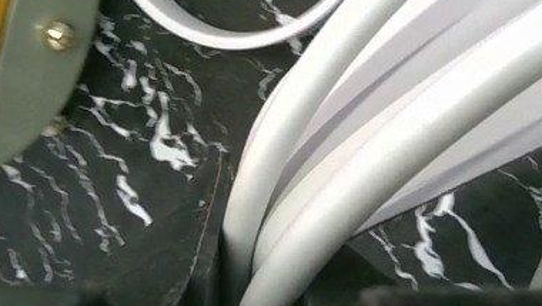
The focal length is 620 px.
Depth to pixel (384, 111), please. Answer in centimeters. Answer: Close to 8.9cm.
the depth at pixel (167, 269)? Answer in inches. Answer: Roughly 3.4in from the viewpoint.
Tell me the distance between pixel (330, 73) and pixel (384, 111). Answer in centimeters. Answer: approx 1.0cm
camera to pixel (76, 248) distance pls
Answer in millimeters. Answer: Somewhere near 495mm.
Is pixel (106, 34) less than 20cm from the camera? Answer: nope
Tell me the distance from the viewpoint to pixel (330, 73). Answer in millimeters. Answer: About 90mm from the camera.
